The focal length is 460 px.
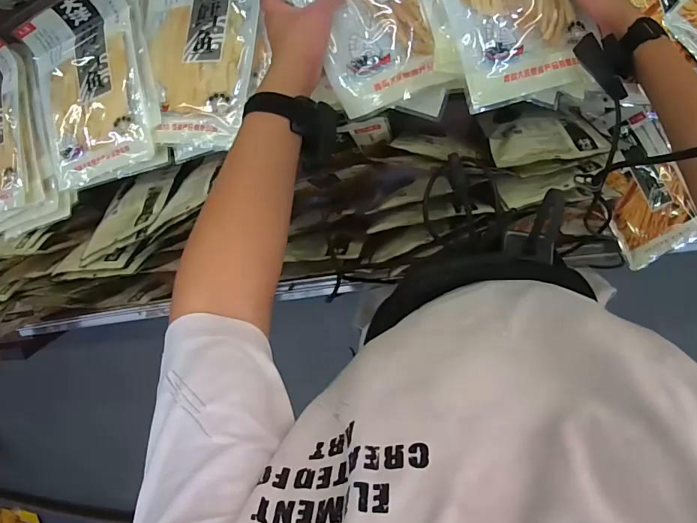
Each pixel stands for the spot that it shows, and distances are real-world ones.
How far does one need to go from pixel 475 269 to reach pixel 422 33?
25.6 centimetres

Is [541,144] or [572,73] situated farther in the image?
[541,144]

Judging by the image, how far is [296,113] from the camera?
0.401 m

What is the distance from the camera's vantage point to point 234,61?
513 millimetres

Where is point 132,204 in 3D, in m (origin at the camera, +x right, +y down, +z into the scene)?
(-0.339, -0.094, 0.665)

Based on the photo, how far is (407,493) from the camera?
18.9 cm

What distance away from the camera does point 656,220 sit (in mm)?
585

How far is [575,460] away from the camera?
18.8 centimetres

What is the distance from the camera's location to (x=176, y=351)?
0.958ft

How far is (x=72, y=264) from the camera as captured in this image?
615 millimetres

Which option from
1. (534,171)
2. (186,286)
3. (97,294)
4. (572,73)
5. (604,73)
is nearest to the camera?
(186,286)

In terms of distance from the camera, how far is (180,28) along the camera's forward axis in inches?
20.53

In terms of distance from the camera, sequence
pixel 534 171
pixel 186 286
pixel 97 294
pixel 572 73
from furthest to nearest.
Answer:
pixel 97 294 → pixel 534 171 → pixel 572 73 → pixel 186 286

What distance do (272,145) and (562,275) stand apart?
0.284 meters

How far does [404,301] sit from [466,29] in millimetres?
268

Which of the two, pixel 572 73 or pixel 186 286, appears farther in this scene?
pixel 572 73

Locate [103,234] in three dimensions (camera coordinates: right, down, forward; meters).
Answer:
(-0.374, -0.049, 0.636)

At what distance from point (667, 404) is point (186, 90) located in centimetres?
59.1

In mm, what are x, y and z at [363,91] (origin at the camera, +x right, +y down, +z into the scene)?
(14, -177, 457)

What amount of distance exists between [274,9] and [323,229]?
0.297 meters

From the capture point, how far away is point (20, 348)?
2.939 ft

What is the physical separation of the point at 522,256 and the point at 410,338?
15.1 cm
